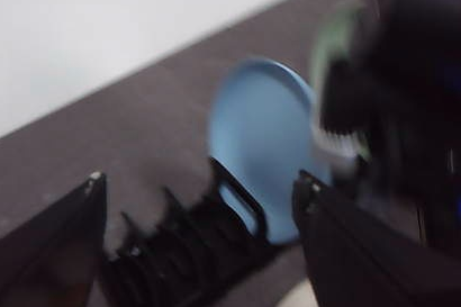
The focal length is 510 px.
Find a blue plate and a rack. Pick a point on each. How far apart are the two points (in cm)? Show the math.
Blue plate: pixel (265, 142), depth ≈ 58.7 cm
Rack: pixel (182, 247), depth ≈ 57.4 cm
Difference in the image plane ≈ 15.1 cm
Depth difference = 58.7 − 57.4 = 1.3 cm
Distance = √(difference in the image plane² + depth difference²) = √(15.1² + 1.3²) = 15.2 cm
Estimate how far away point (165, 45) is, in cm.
94.3
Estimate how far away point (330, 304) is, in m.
0.11
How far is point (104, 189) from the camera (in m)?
0.13
